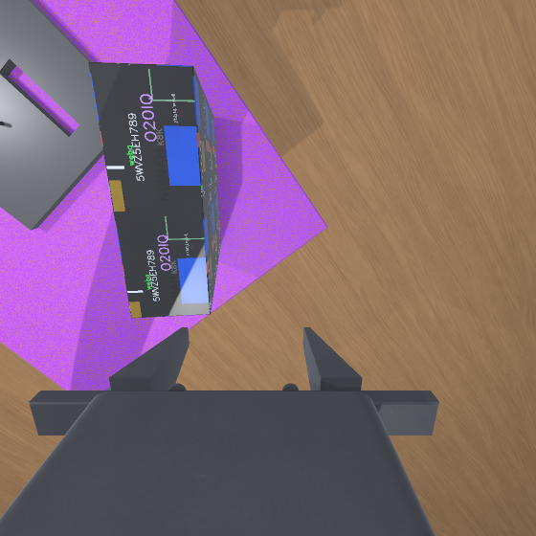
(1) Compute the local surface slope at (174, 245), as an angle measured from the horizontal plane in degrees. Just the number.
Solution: 0
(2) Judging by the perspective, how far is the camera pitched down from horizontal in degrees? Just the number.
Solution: 70
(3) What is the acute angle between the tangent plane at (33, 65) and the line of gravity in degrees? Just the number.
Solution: 90
